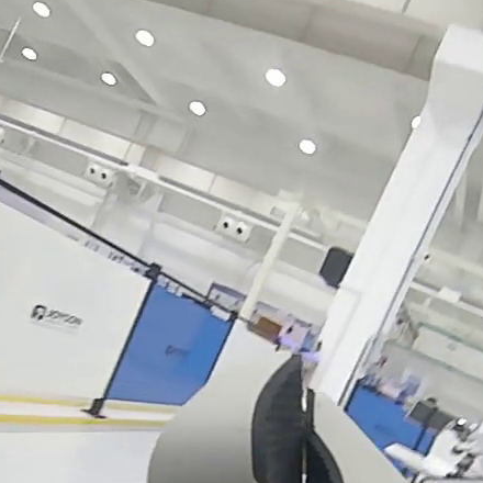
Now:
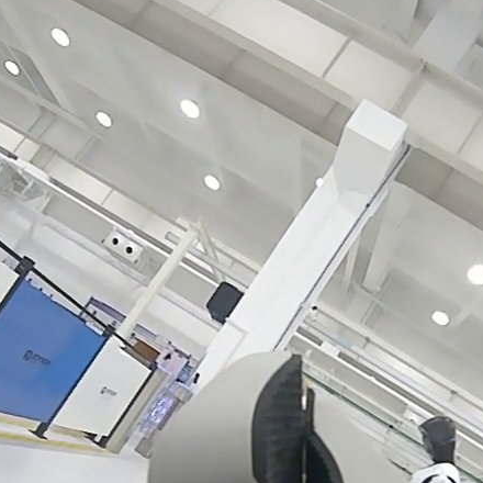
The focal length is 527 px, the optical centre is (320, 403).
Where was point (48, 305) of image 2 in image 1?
[178, 302]
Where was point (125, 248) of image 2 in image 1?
[236, 230]
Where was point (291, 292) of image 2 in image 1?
[400, 245]
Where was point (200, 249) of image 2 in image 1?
[305, 218]
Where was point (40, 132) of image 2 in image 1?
[143, 134]
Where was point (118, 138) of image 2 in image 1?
[213, 123]
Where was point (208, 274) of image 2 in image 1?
[316, 241]
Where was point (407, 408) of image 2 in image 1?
out of view
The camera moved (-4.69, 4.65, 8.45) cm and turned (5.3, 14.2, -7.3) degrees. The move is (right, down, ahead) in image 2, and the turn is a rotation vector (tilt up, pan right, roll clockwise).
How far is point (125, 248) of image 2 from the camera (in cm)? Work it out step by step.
Match in image 1: (236, 230)
Lens distortion: small
With the camera's turn undone = (236, 230) rotated by (-5.3, -14.2, 7.3) degrees = (120, 255)
Disparity in y = 255 - 248 = 7 px, too small to triangulate
Estimated depth: about 601.7 cm
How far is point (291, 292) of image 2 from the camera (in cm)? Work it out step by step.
Match in image 1: (400, 245)
Lens distortion: small
With the camera's turn undone = (400, 245) rotated by (-5.3, -14.2, 7.3) degrees = (284, 301)
Disparity in y = 301 - 292 = 9 px, too small to triangulate
Estimated depth: about 371.0 cm
